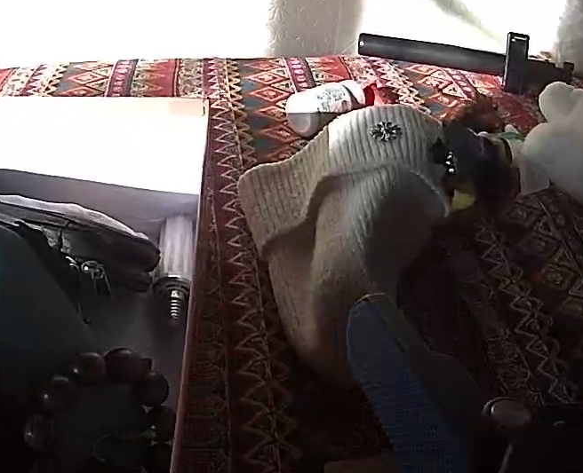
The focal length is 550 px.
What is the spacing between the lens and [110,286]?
294 millimetres

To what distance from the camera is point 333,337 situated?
1.069 feet

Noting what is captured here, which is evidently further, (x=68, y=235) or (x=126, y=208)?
(x=126, y=208)

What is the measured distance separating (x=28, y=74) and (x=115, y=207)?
1.035ft

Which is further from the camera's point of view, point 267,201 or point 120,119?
point 267,201

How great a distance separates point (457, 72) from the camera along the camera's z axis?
2.191 feet

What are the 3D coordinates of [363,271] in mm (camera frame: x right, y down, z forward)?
(43, 21, 321)

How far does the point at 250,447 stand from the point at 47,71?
0.50 metres

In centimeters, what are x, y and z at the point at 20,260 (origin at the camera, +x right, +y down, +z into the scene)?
(-13.1, 1.5, 24.6)

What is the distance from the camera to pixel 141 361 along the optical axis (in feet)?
0.89

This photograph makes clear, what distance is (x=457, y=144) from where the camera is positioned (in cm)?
40.9

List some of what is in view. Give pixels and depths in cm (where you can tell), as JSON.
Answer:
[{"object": "small white bottle", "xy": [323, 100], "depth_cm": 50.9}, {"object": "bead bracelet", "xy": [100, 409]}, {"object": "black rod", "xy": [434, 54], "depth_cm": 67.6}]

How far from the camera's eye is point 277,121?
0.54 metres

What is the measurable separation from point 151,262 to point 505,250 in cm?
29.4

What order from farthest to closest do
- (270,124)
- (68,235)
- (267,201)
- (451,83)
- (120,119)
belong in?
(451,83) → (270,124) → (267,201) → (120,119) → (68,235)

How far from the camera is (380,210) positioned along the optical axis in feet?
1.11

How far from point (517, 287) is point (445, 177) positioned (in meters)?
0.12

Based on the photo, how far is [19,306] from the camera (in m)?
0.24
